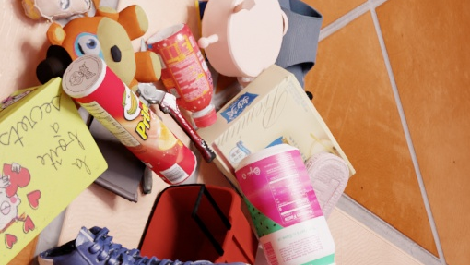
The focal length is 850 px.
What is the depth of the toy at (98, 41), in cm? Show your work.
Edges: (36, 67), (161, 67)
Actual size parallel to the image plane ~ 14.6 cm
Size in pixels = 161 - 36 = 125 px
Depth = focal length * actual size / size in pixels = 850 * 14.6 / 125 = 99.3 cm
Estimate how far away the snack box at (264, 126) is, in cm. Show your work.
Edges: (277, 66), (348, 177)
Actual size parallel to the image plane ~ 18.5 cm
Size in pixels = sqrt((348 - 277)**2 + (177 - 66)**2) = 132 px
Depth = focal length * actual size / size in pixels = 850 * 18.5 / 132 = 119.1 cm
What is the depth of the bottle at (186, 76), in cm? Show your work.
Edges: (166, 27), (208, 126)
Actual size parallel to the image plane ~ 14.1 cm
Size in pixels = sqrt((208 - 166)**2 + (126 - 27)**2) = 108 px
Depth = focal length * actual size / size in pixels = 850 * 14.1 / 108 = 111.0 cm
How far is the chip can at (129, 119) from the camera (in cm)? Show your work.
Edges: (70, 63), (192, 175)
Actual size parallel to the image plane ~ 18.8 cm
Size in pixels = sqrt((192 - 70)**2 + (175 - 63)**2) = 166 px
Depth = focal length * actual size / size in pixels = 850 * 18.8 / 166 = 96.3 cm
